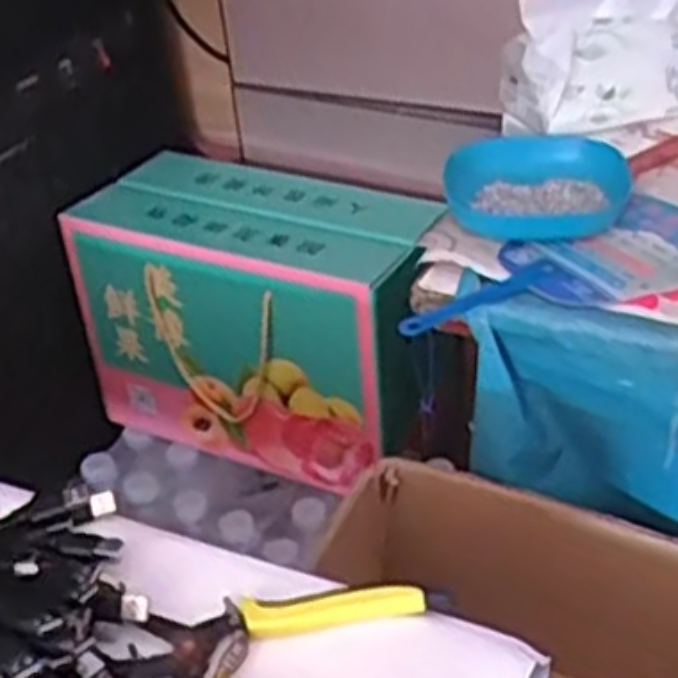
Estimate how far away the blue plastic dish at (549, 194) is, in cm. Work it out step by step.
Opposite edges: (443, 187), (632, 187)
Actual size: about 14.3 cm
Apparent size = 632 - 443 = 189 px
Focal length: about 1140 px
Distance from the camera = focal length * actual size / apparent size = 1140 * 14.3 / 189 = 86.3 cm
